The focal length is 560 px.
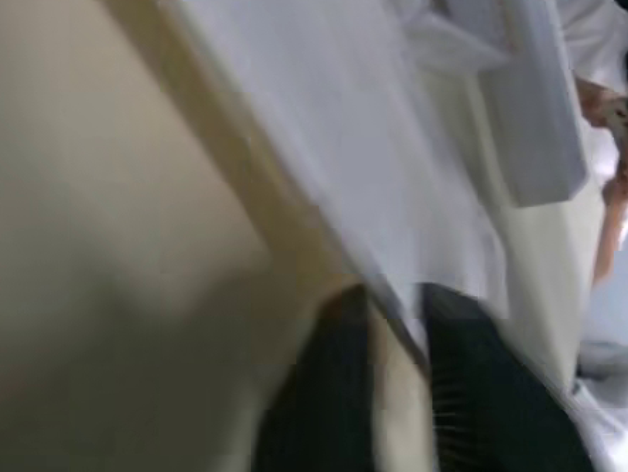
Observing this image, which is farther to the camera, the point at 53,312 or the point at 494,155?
the point at 494,155

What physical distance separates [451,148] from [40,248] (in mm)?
149

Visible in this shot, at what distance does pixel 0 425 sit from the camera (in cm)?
6.4

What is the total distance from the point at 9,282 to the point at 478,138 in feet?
0.64

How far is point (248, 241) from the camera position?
0.10 m

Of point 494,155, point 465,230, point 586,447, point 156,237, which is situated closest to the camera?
point 586,447

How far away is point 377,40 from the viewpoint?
0.16 metres

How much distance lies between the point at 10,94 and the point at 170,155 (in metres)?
0.02

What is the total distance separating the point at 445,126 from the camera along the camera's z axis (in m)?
0.19

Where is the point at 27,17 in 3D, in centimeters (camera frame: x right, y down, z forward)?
(-3.8, -2.9, 7.6)

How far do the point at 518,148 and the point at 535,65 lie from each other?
0.125 ft

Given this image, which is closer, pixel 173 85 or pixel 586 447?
pixel 586 447

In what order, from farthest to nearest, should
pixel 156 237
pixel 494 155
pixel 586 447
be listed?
pixel 494 155, pixel 156 237, pixel 586 447

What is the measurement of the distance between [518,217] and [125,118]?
8.16 inches

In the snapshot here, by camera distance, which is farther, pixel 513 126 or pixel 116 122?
pixel 513 126

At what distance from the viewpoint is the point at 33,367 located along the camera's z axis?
6.7cm

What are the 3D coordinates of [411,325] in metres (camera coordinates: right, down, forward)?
(0.016, 0.015, 0.092)

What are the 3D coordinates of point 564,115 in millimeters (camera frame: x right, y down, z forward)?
(117, -56, 255)

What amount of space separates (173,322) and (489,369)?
0.148 feet

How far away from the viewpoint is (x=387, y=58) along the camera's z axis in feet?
0.53

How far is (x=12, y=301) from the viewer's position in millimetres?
67

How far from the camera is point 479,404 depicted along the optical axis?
0.07 m

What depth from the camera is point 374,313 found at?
0.286 ft
